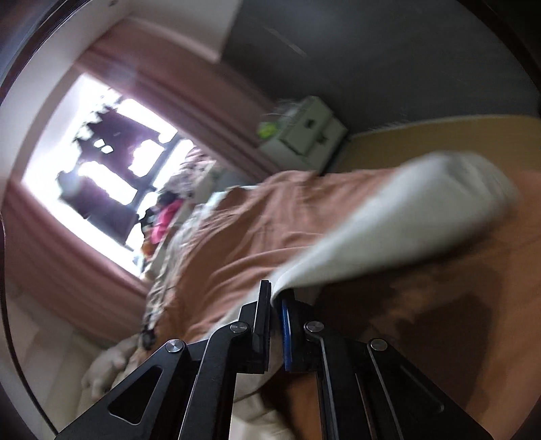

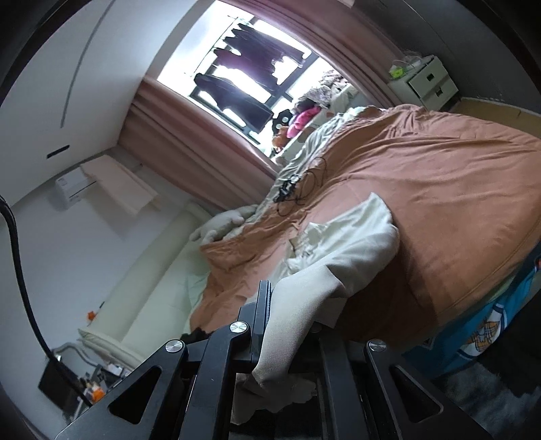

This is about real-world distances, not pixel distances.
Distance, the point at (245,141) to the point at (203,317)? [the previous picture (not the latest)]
1.27 meters.
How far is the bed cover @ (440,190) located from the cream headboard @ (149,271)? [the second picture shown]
1.85 meters.
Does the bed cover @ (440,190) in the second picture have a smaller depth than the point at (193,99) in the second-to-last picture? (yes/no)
Yes.
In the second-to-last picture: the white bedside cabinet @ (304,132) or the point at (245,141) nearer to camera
The white bedside cabinet @ (304,132).
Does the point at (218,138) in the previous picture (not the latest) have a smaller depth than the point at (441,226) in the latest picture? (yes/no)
No.
